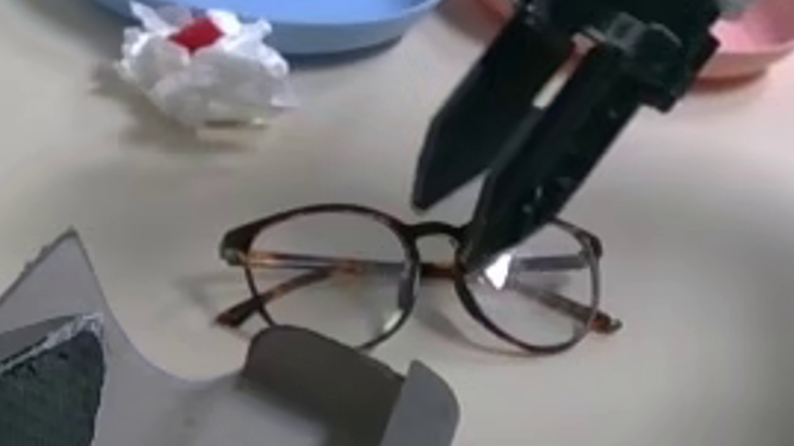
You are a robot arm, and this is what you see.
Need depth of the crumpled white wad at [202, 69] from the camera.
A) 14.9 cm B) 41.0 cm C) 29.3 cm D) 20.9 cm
B)
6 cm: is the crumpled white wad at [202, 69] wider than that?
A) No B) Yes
A)
